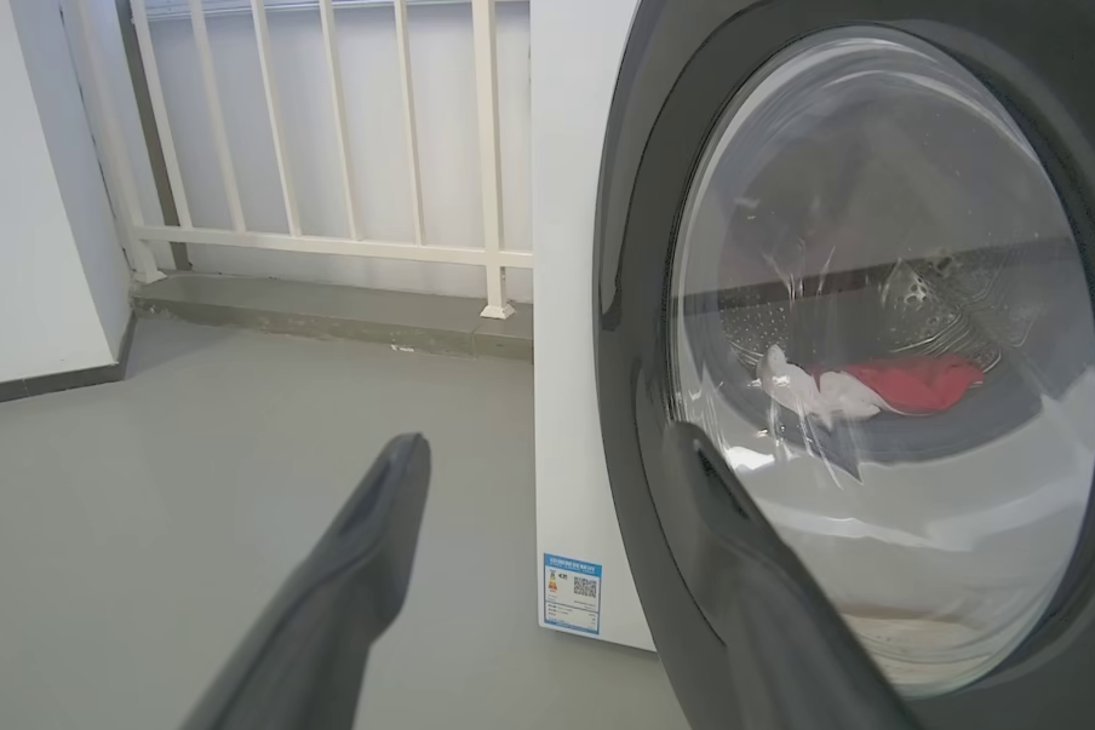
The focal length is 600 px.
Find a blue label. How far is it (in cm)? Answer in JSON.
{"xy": [571, 592], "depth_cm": 62.7}
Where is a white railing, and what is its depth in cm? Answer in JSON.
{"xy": [333, 98], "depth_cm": 114.8}
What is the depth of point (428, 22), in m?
1.058
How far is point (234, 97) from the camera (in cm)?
121.9
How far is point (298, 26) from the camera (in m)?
1.121
